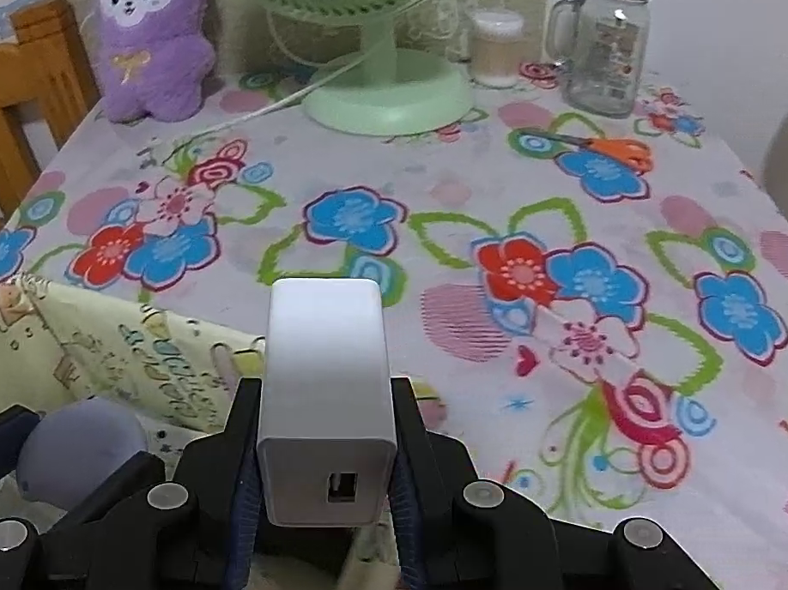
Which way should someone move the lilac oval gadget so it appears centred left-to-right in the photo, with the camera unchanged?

right

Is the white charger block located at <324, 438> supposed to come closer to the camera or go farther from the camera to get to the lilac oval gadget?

farther

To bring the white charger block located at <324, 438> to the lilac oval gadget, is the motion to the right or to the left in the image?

left

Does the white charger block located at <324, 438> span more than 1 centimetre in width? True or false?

true

